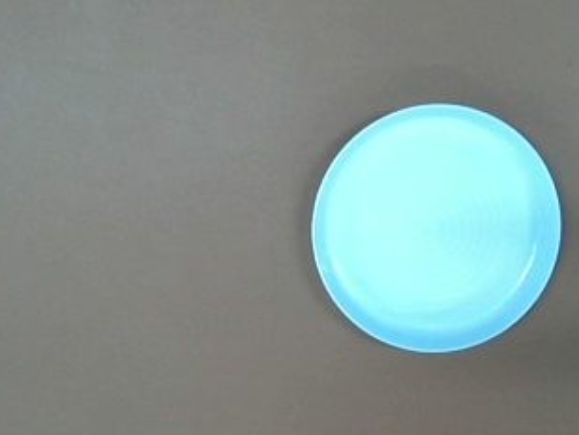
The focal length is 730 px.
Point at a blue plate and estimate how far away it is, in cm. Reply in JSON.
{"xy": [435, 214], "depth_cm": 55.6}
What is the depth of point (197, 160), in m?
0.557
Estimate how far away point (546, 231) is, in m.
0.547
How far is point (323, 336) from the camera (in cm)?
58.3
